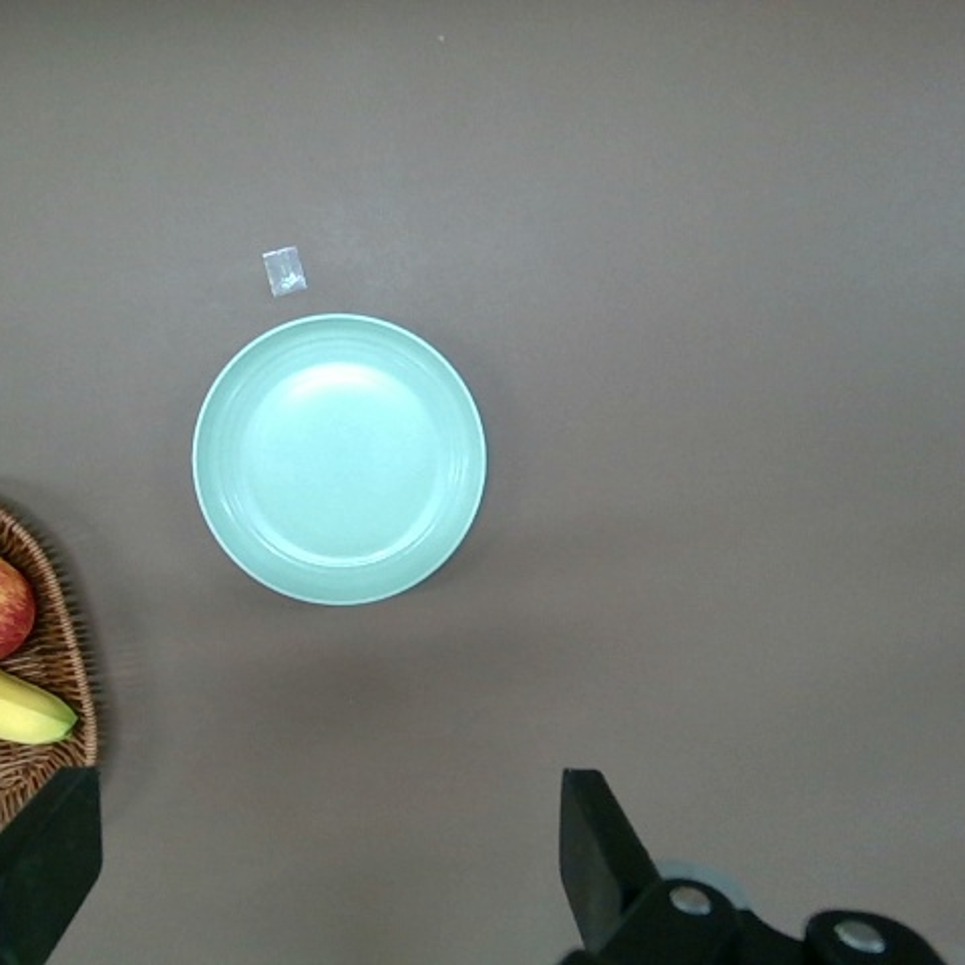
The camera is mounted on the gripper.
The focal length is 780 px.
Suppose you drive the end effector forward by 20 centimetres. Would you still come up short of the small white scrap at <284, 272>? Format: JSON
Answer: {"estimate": true}
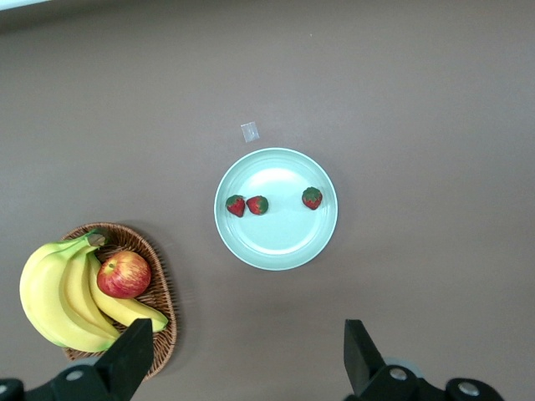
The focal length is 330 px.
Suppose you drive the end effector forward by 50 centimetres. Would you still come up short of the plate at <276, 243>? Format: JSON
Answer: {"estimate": false}
